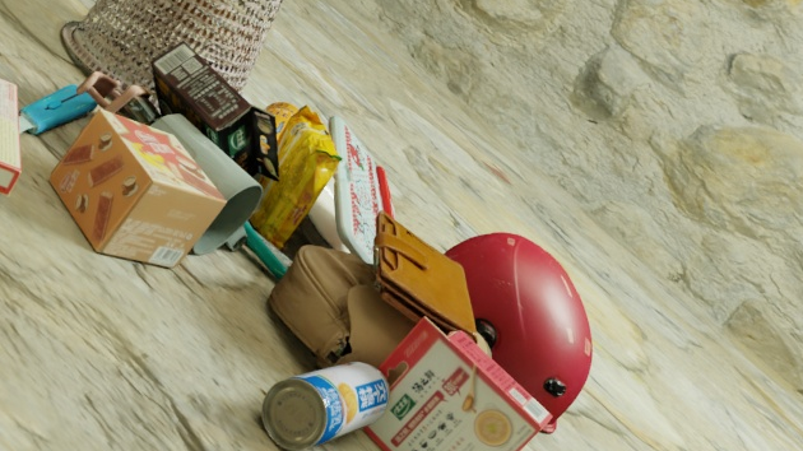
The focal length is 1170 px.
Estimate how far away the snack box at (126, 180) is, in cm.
95.6
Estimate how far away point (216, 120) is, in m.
1.080
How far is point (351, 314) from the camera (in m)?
1.005
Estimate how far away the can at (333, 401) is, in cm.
90.2
